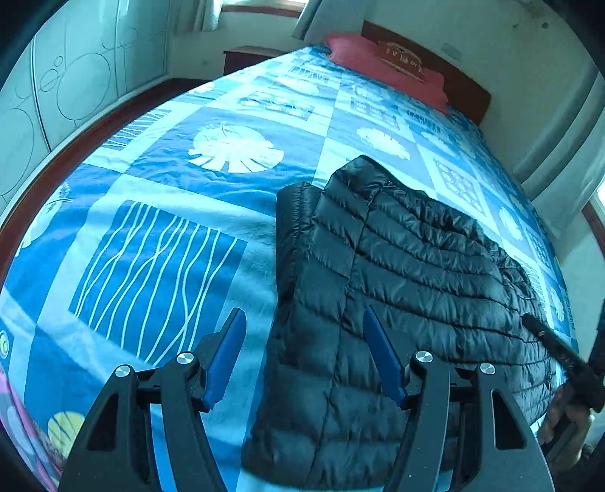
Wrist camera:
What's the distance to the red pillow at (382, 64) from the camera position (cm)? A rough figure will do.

96 cm

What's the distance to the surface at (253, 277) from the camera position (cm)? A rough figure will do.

20 cm

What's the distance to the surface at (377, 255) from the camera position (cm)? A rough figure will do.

20 cm

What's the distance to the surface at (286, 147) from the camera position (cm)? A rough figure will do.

34 cm

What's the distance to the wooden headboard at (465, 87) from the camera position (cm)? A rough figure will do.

109 cm

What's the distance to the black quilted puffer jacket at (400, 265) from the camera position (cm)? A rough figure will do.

20 cm

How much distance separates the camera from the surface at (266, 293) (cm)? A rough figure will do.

20 cm

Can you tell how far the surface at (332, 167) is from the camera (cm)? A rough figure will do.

34 cm

